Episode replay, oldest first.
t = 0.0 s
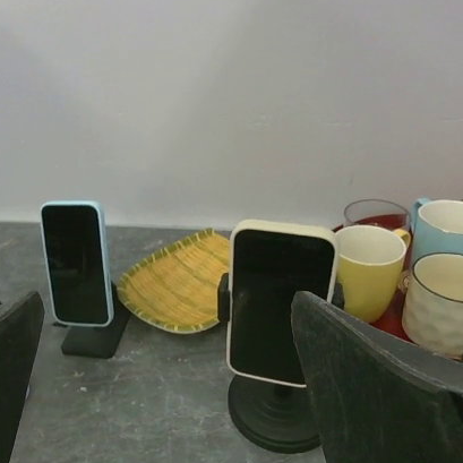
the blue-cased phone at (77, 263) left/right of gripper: left
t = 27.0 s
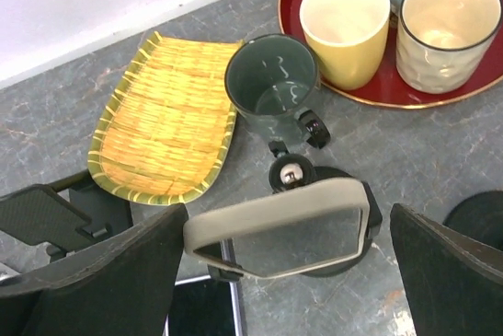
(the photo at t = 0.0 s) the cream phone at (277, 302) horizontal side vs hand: right
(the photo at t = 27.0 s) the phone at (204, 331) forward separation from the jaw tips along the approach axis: 0.019 m
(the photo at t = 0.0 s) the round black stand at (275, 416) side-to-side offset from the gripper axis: right: 0.106 m
